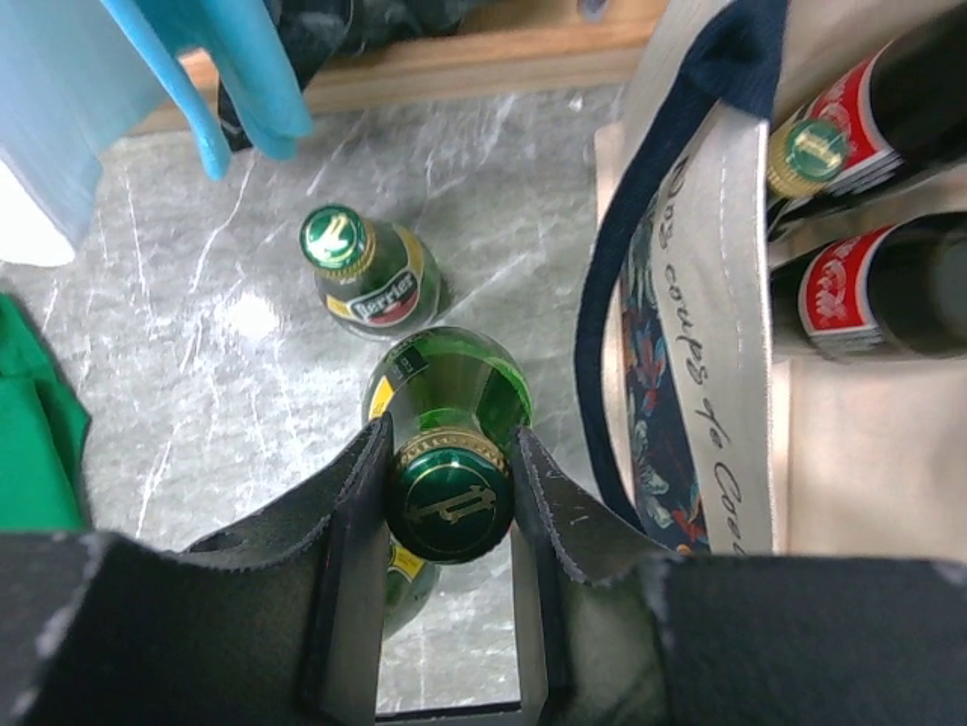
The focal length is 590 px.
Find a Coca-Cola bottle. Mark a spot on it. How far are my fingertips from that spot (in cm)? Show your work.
Where the fingertips would meet: pixel (458, 437), depth ≈ 14.9 cm
Coca-Cola bottle: pixel (881, 294), depth ≈ 23.7 cm
Forward = object depth - fingertip depth = 23.7 - 14.9 = 8.8 cm
Right of the fingertips ≈ 16.8 cm
Down from the fingertips ≈ -4.7 cm
Distance = sqrt(forward^2 + right^2 + down^2) = sqrt(8.8^2 + 16.8^2 + (-4.7)^2) = 19.5 cm
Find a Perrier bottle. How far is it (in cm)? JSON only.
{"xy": [367, 298], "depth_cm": 27.6}
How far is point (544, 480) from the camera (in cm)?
10.8
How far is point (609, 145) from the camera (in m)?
0.409
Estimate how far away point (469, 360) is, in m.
0.199
